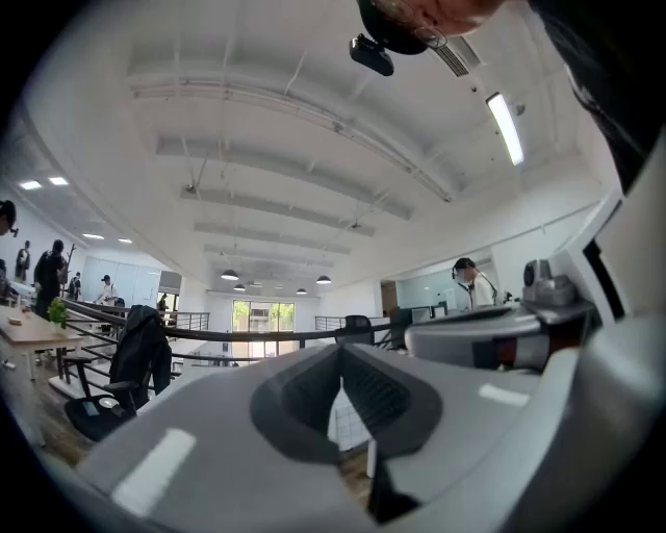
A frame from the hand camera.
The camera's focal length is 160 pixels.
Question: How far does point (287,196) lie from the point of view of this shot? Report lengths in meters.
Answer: about 3.284 meters

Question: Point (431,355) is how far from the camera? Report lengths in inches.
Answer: about 3.5 inches

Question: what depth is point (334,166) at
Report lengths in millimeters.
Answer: about 2552 millimeters

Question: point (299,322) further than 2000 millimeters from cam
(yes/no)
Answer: yes

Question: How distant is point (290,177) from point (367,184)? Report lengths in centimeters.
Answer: about 154.4 centimeters

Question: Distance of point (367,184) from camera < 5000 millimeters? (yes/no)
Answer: yes

